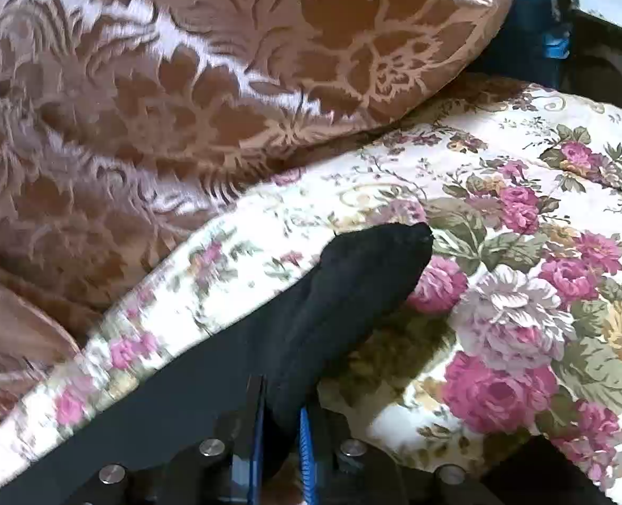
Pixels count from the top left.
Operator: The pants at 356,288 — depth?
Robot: 11.8 cm
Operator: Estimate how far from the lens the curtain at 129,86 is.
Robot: 25.8 cm
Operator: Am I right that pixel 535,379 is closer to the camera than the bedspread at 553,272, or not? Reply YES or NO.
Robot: YES
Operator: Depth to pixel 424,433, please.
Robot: 14.0 cm
